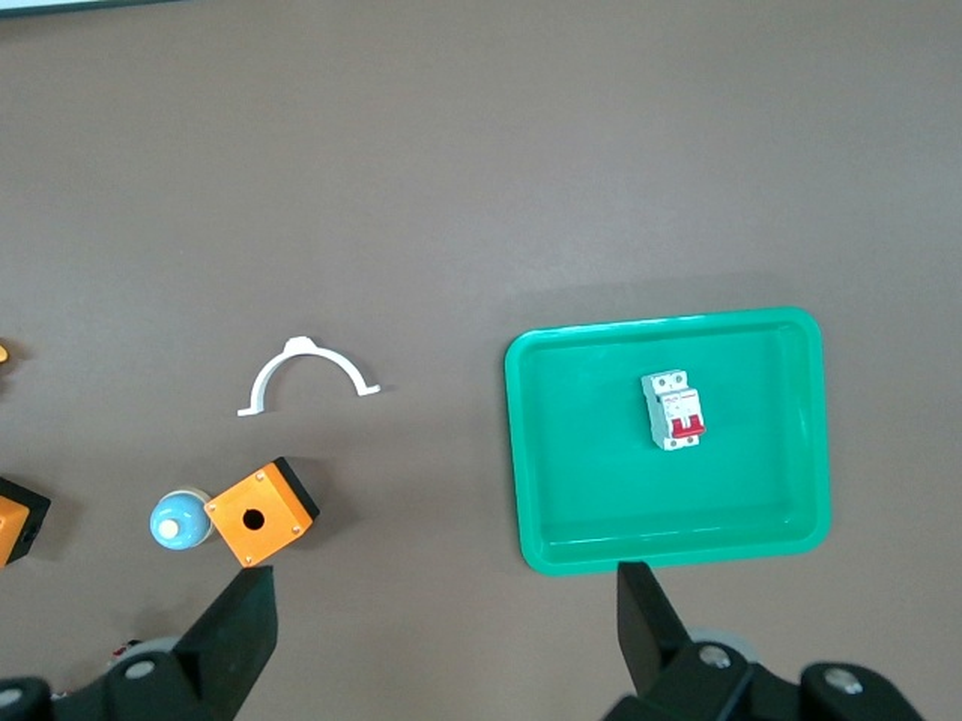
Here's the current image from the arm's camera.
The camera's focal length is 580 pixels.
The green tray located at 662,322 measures 33 centimeters across.
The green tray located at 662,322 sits 60 centimeters from the camera.
